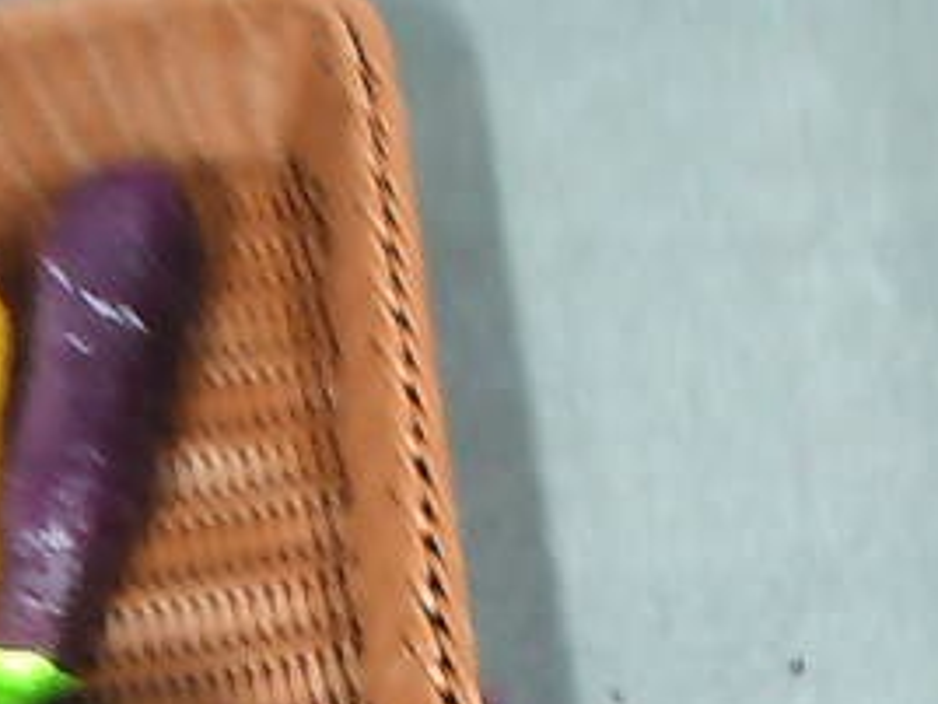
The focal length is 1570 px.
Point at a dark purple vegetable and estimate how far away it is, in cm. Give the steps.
Location: (124, 250)
Endpoints: (53, 700), (135, 167)
Apparent size = √((135 − 53)² + (700 − 167)²) = 539 px
Actual size ≈ 14.6 cm
Depth = focal length × actual size ÷ apparent size = 1570 × 14.6 ÷ 539 = 42.5 cm
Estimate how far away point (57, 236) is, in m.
0.427
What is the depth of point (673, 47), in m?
0.505
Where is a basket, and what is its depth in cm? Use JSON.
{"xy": [285, 642], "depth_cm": 43.9}
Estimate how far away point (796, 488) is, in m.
0.466
